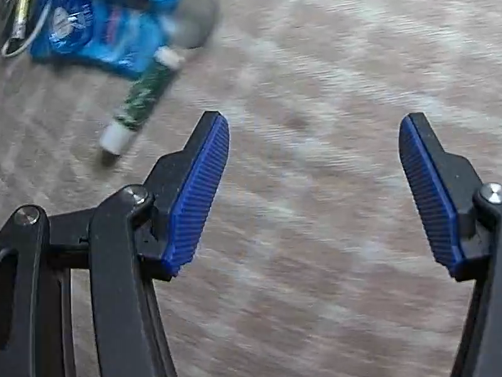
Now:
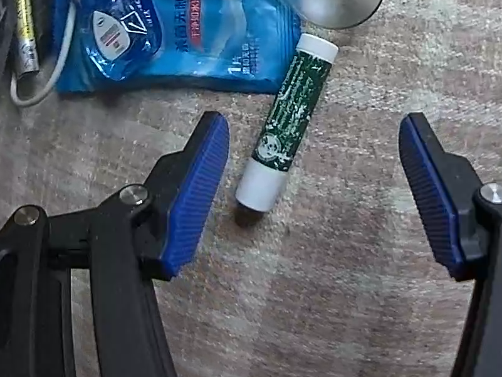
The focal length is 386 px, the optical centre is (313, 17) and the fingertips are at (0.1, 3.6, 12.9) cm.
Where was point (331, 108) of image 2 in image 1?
[170, 100]
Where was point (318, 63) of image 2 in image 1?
[162, 66]
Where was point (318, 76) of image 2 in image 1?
[161, 75]
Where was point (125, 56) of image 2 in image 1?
[66, 39]
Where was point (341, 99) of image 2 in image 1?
[177, 95]
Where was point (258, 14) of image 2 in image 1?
[145, 29]
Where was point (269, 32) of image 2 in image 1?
[148, 42]
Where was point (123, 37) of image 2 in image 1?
[68, 27]
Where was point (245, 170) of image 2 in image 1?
[108, 123]
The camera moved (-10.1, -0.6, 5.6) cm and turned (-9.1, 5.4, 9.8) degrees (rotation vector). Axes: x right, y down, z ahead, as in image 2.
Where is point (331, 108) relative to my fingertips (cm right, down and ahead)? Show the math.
In image 1: (170, 100)
Lens distortion: large, but it has little effect on this depth
Without the rotation = (170, 100) rotated by (9.1, -5.4, -9.8) degrees = (143, 66)
Disparity in x = 143 − 331 = -188 px
Pixels from centre = 143 − 313 = -170 px
Depth = (focal length × move right − pixels from centre × move ahead) ÷ disparity = (386 × (-10.1) − (-170) × 5.6) ÷ (-188) = (-3898.6 − (-952)) ÷ (-188) = -2946.6 ÷ (-188) = 15.7 cm
Right of the camera = (x − centre x) × depth ÷ focal length = (331 − 313) × 15.7 ÷ 386 = 0.7 cm
Down from the camera = (y − centre y) × depth ÷ focal length = (108 − 17) × 15.7 ÷ 386 = 3.7 cm
Offset = (right, down, depth) − fingertips = (0.7, 3.7, 15.7) − (0.1, 3.6, 12.9) = (0.6, 0.1, 2.8) cm
Between the fingers? no
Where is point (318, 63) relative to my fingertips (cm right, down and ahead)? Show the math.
In image 1: (162, 66)
Lens distortion: small
Without the rotation = (162, 66) rotated by (9.1, -5.4, -9.8) degrees = (127, 34)
Disparity in x = 127 − 318 = -191 px
Pixels from centre = 127 − 313 = -186 px
Depth = (focal length × move right − pixels from centre × move ahead) ÷ disparity = (386 × (-10.1) − (-186) × 5.6) ÷ (-191) = (-3898.6 − (-1041.6)) ÷ (-191) = -2857 ÷ (-191) = 15.0 cm
Right of the camera = (x − centre x) × depth ÷ focal length = (318 − 313) × 15.0 ÷ 386 = 0.2 cm
Down from the camera = (y − centre y) × depth ÷ focal length = (63 − 17) × 15.0 ÷ 386 = 1.8 cm
Offset = (right, down, depth) − fingertips = (0.2, 1.8, 15.0) − (0.1, 3.6, 12.9) = (0.1, -1.8, 2.1) cm
Between the fingers? no
